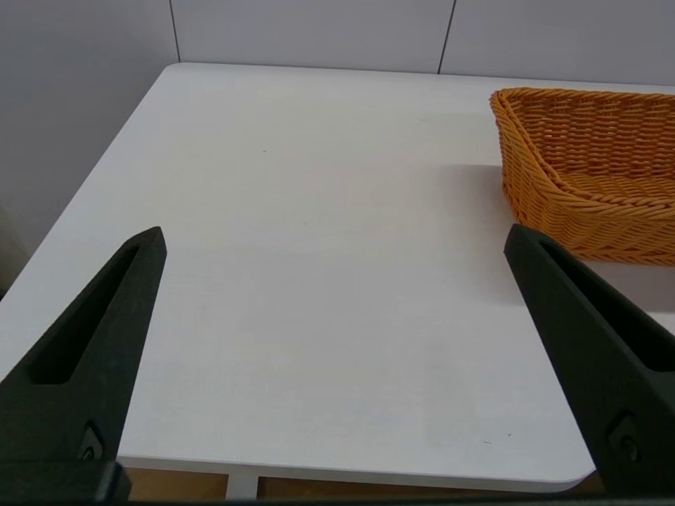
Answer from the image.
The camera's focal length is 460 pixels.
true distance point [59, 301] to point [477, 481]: 31.7 cm
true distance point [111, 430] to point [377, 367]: 25.4 cm
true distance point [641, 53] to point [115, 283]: 82.9 cm
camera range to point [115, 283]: 9.5 cm
